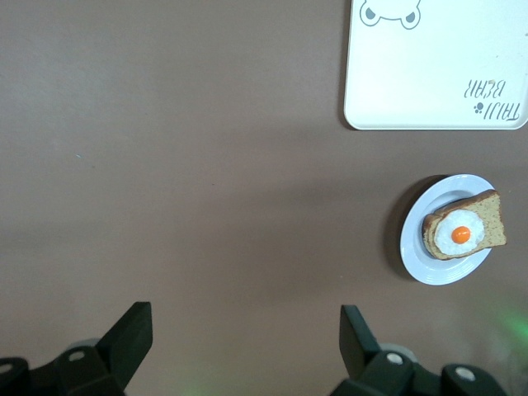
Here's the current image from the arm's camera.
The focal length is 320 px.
Could you tell me whether the slice at 484,204 would fit into a gap 8 inches wide? -> Yes
What distance separates the plate at 427,270 from the camera, in inches? Round it. -> Roughly 24 inches
What's the camera depth reading for the slice at 484,204, in inches? Round it. -> Roughly 23 inches
